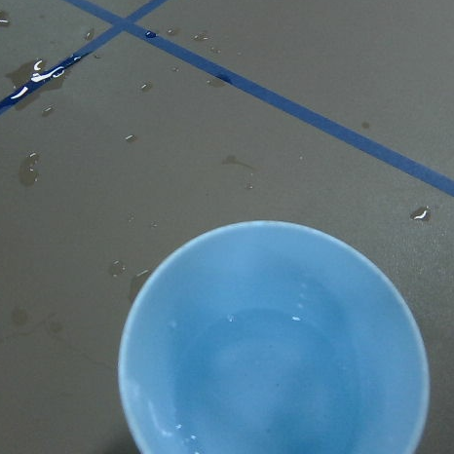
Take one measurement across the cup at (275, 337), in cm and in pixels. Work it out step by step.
True span ≈ 7.8 cm
Edge pixels: (121, 337), (422, 337)
Apparent span = 422 − 121 = 301 px
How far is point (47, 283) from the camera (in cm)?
22.0
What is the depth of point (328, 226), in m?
0.231
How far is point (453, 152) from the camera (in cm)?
25.4
